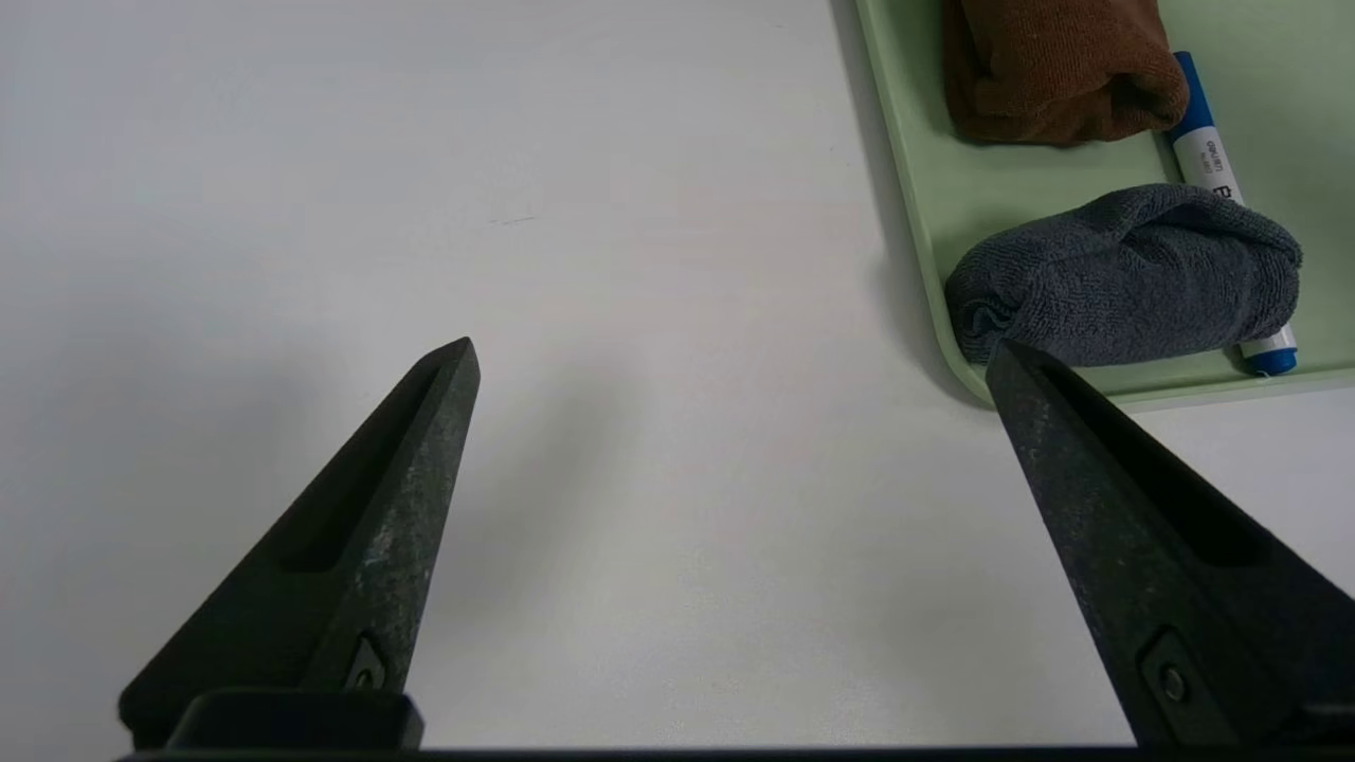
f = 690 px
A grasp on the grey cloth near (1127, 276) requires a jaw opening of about 5.9 cm.
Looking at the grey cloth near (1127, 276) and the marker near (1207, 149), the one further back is the marker.
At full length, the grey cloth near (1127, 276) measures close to 12.2 cm.
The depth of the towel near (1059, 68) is 24.4 cm.
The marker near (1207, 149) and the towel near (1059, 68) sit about 10.0 cm from each other.
